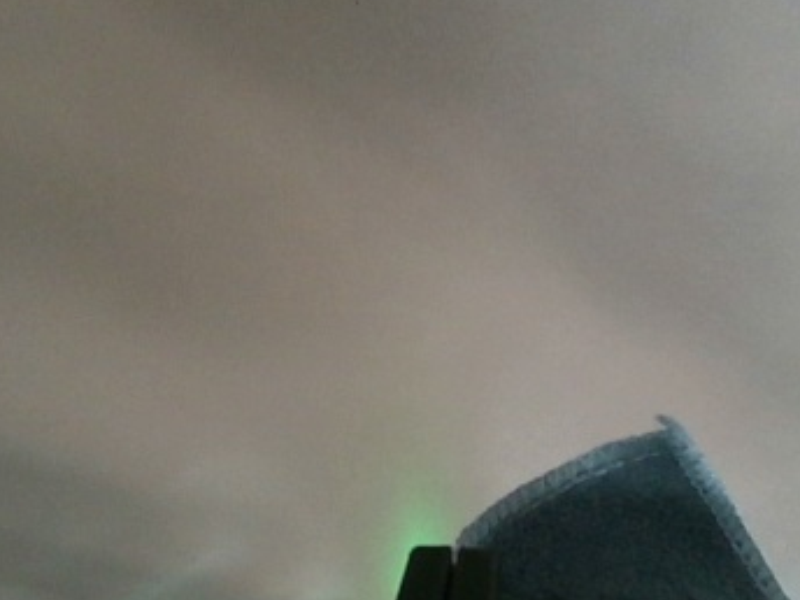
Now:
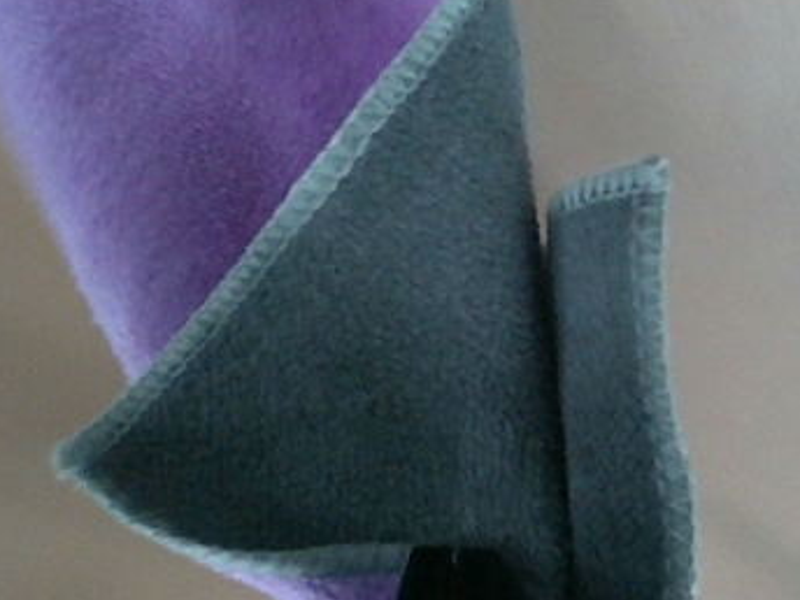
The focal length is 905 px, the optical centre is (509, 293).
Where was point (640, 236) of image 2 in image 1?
moved
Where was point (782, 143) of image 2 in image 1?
out of view
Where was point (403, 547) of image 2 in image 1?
moved
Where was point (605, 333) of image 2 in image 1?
moved
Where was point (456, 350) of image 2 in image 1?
moved
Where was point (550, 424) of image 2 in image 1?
moved
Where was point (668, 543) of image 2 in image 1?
moved
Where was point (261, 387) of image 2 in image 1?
moved
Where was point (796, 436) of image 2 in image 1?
out of view
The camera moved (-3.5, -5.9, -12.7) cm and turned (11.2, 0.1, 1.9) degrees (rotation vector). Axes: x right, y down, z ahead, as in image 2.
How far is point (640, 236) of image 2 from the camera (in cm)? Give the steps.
Same point in image 1: it moved, so can't triangulate
Depth ≈ 11.9 cm
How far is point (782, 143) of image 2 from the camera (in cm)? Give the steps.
Same point in image 1: out of view, so can't triangulate
Depth ≈ 43.3 cm
